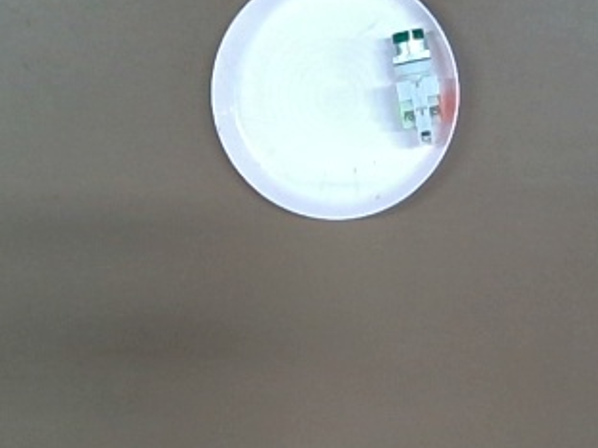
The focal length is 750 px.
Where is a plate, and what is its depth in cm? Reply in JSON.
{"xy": [309, 127], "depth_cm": 57.7}
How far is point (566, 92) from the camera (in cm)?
56.1
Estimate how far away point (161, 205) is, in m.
0.60
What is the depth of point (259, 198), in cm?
59.4
